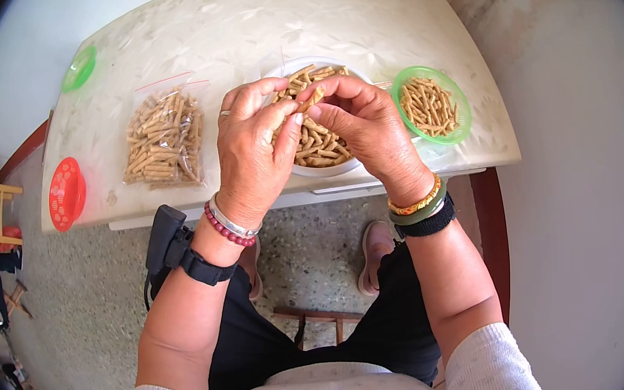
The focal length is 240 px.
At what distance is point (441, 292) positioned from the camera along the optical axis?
0.235 meters

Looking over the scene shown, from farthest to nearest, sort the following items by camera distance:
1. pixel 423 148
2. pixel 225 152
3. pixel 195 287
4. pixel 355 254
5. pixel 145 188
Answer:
pixel 355 254, pixel 423 148, pixel 145 188, pixel 195 287, pixel 225 152

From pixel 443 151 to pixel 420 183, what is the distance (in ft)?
0.823

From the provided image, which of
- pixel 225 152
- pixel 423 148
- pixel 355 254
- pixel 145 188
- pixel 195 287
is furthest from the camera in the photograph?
pixel 355 254

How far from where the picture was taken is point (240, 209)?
20.7cm

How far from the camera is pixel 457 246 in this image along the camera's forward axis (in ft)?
0.722

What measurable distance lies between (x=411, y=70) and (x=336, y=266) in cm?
63.2

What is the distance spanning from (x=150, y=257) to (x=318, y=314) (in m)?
0.658

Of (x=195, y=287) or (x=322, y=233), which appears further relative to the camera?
(x=322, y=233)

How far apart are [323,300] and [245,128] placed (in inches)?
28.13

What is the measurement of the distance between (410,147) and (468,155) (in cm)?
29.7

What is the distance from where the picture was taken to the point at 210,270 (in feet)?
0.700

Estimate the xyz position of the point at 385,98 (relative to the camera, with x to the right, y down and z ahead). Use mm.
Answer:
(65, -86, 194)

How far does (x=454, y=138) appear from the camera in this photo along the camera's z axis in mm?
363

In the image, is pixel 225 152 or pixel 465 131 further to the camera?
pixel 465 131

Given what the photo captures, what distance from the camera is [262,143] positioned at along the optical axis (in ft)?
0.611

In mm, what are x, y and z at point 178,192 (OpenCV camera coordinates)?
(-228, -5, 366)

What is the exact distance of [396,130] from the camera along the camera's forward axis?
0.195m

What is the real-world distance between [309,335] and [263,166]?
2.431ft

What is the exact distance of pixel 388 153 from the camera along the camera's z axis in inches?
7.79

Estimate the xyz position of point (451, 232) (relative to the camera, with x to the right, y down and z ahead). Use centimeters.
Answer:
(14.5, 3.8, 21.9)

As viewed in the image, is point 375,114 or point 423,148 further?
point 423,148

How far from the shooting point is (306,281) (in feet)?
2.527
